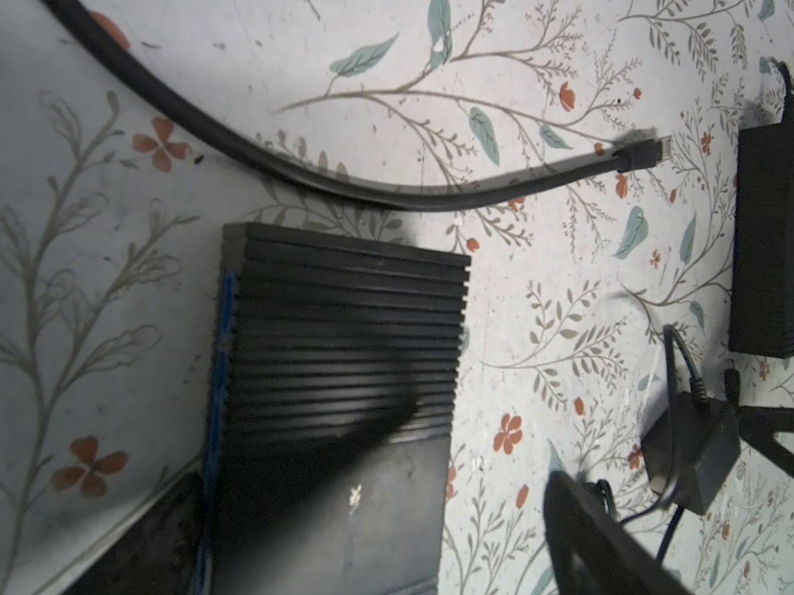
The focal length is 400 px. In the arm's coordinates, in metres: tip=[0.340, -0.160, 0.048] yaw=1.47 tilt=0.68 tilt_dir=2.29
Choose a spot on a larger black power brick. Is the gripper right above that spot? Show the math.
Larger black power brick: pixel (777, 239)
Spot straight below the gripper: (353, 481)
Error right in the picture ≈ 0.300 m
Error up in the picture ≈ 0.069 m
Picture right, in the arm's axes = (cos(yaw), sin(yaw)) = (cos(1.47), sin(1.47)) = (0.101, 0.995)
Picture up, in the arm's axes = (-sin(yaw), cos(yaw)) = (-0.995, 0.101)
Move = error right × picture right + error up × picture up = 0.300 × (0.101, 0.995) + 0.069 × (-0.995, 0.101) = (-0.038, 0.305) m
Target = tip + move = (0.340, -0.160) + (-0.038, 0.305) = (0.302, 0.145) m
Distance to move = √((-0.038)² + 0.305²) = 0.307 m
Lined up (within 0.02 m)? 0.307 ≥ 0.02, so no
